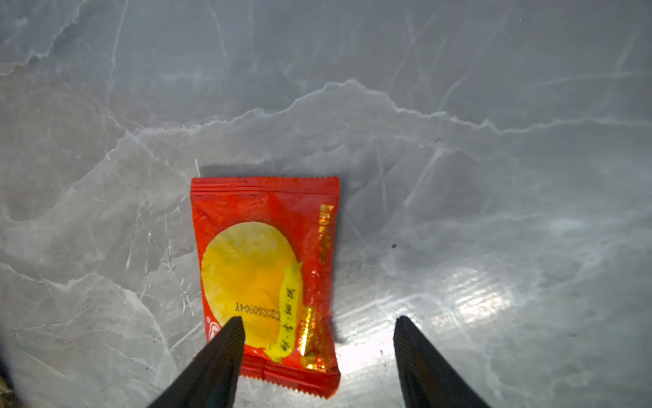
> Must the jaws be moved left so they line up with the red snack packet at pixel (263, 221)?
Yes
> Would you say the end effector should go up or down, in its camera view, to point directly at the red snack packet?
Up
> Teleop check — nudging the hand 59 mm forward, would it still be short of the red snack packet?
No
